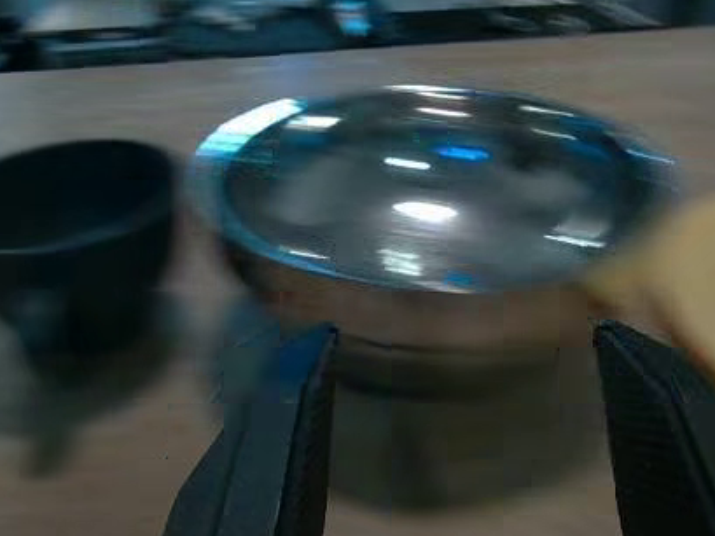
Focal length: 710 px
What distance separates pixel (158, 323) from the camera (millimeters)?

It's roughly 281mm from the lens.

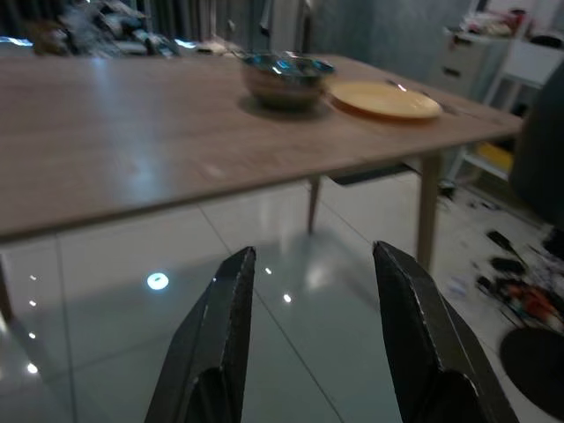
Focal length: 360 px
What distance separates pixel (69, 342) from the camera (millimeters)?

It's roughly 942mm from the lens.

